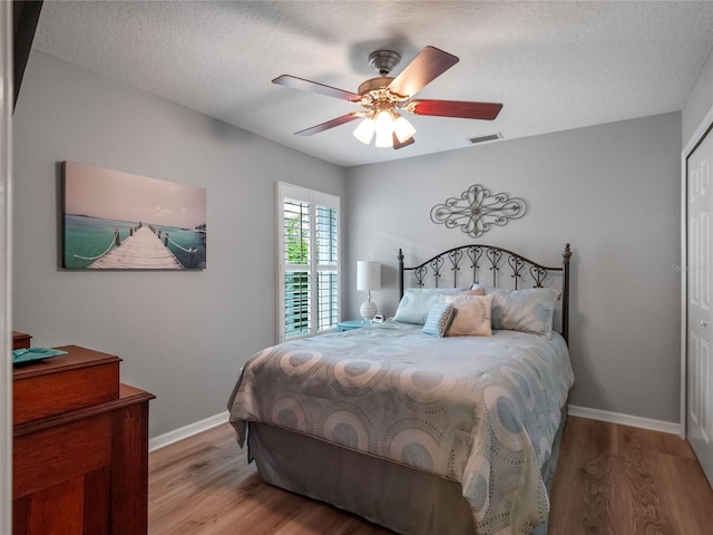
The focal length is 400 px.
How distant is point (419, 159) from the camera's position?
4.32 m

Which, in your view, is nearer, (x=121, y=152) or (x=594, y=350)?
(x=121, y=152)

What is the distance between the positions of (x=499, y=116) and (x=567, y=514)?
2.73m

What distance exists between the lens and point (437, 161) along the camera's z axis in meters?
4.20

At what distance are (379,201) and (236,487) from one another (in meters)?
3.21

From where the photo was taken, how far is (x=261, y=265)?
3693 mm

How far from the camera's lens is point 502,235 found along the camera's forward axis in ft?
12.6

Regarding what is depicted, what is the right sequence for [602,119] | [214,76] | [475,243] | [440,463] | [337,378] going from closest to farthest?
[440,463]
[337,378]
[214,76]
[602,119]
[475,243]

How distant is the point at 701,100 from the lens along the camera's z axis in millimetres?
2469

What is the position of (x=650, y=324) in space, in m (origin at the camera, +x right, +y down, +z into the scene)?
(2.34, 0.46, 3.18)

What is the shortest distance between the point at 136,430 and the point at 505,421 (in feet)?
4.47

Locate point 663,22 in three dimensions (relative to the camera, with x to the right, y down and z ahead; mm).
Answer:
(1529, -1218, 1985)

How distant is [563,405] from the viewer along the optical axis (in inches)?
106

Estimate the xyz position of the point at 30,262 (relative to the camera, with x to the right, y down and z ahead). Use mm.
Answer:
(-1832, -28, 2240)

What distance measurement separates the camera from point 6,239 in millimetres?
503

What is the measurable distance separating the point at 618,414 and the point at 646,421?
186mm

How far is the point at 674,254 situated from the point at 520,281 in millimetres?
1150

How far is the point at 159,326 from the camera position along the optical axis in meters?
2.87

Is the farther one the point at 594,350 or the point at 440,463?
the point at 594,350

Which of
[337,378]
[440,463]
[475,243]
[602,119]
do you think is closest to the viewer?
[440,463]

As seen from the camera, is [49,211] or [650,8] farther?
[49,211]

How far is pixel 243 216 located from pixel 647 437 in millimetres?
3672

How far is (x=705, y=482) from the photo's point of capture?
238 centimetres
